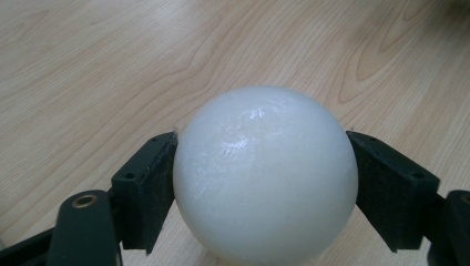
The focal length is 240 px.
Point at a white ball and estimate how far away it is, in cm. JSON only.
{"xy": [265, 171], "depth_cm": 7.0}
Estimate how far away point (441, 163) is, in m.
0.16
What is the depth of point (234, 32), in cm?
21.7
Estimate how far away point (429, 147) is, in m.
0.17
